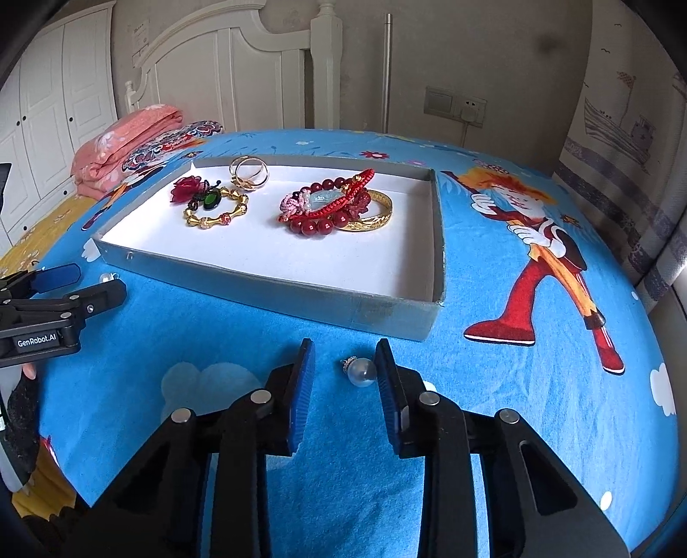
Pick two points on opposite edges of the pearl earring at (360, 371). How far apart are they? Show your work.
Physical size ≈ 1.6 cm
Edges: (353, 356), (368, 386)
Size in pixels = √((368 − 353)² + (386 − 356)²) = 34 px
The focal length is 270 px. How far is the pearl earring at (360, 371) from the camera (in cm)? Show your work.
Distance = focal length × physical size / size in pixels = 270 × 1.6 / 34 = 12.7 cm
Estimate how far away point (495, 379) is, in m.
0.118
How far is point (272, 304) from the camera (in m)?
0.143
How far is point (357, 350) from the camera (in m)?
0.134
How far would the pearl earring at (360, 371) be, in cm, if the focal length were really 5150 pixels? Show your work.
Distance = focal length × physical size / size in pixels = 5150 × 1.6 / 34 = 242.4 cm
